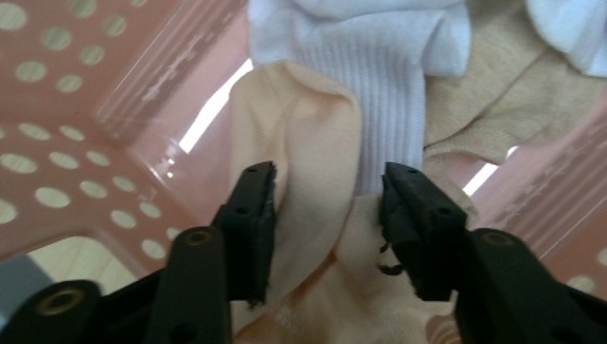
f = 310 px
If I drew a straight line from pixel 408,177 to pixel 455,102, how long would it be? I need it in inches. Reply in plain English.
Roughly 1.6 inches.

Nearer to camera: pixel 408,177, or pixel 129,59? Reply in plain English.
Pixel 408,177 is closer.

From this vantage point, how far off is pixel 287,209? I need it in inches. Reply in plain English.
Around 3.6 inches.

closest to cam between pixel 173,58 and pixel 455,102? Reply in plain English.
Should be pixel 455,102.

